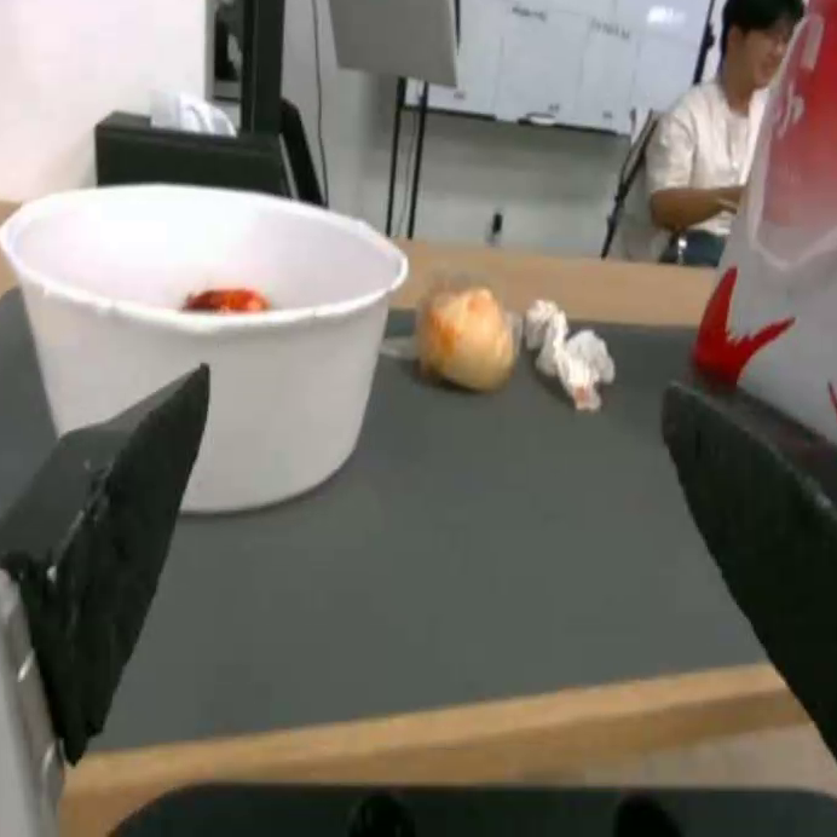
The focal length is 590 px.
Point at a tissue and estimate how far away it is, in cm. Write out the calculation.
Location: (579, 361)
Endpoints: (546, 375), (591, 330)
Size in the image = √((591 - 546)² + (375 - 330)²) = 64 px
Actual size ≈ 5.7 cm
Distance = focal length × actual size / size in the image = 590 × 5.7 / 64 = 52.5 cm
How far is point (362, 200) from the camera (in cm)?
296.7
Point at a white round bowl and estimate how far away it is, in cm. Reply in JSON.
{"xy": [108, 260], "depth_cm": 41.5}
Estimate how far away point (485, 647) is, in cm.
28.2
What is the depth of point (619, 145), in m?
3.182
